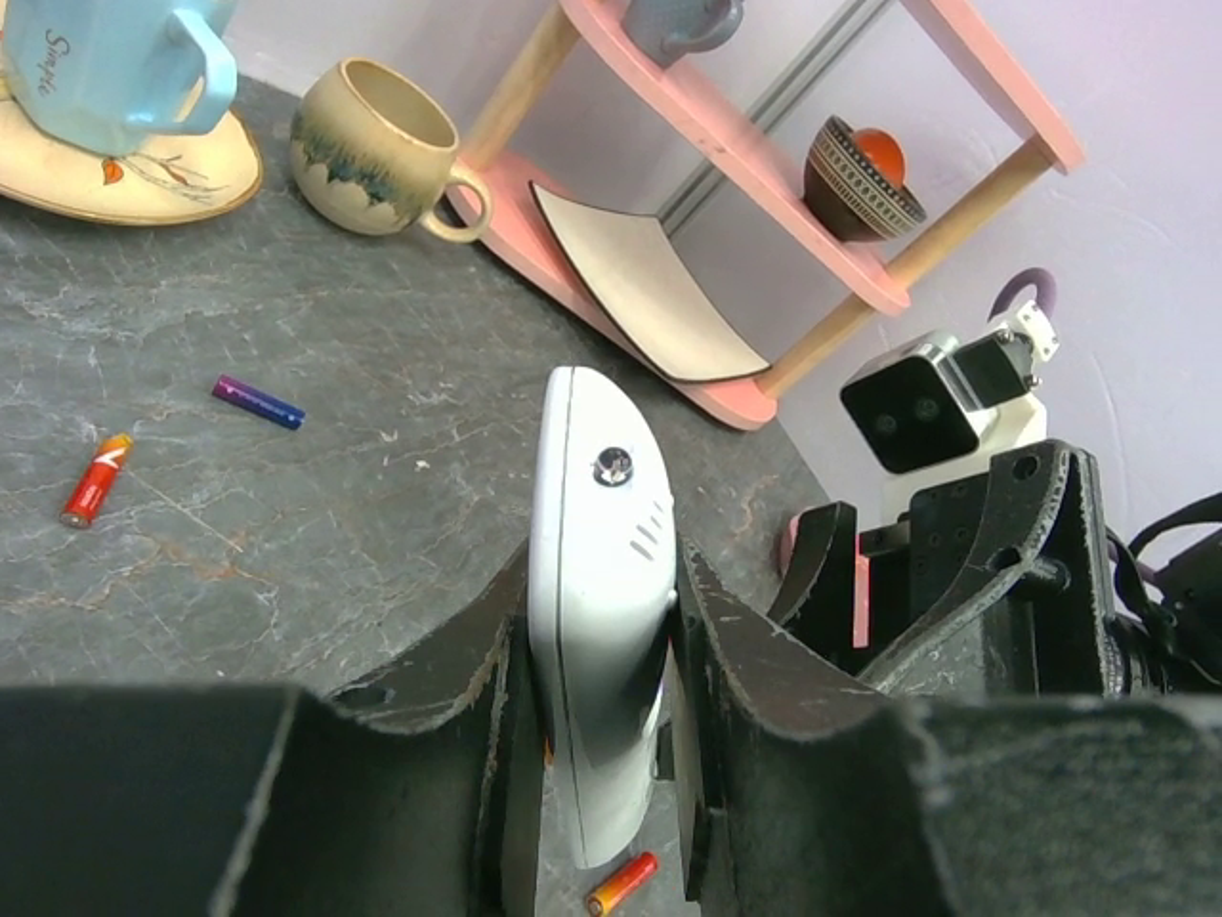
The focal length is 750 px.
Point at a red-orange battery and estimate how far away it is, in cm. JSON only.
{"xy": [111, 453], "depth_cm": 30.1}
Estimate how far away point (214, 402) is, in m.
0.361
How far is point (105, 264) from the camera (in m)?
0.366
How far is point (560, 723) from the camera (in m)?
0.112
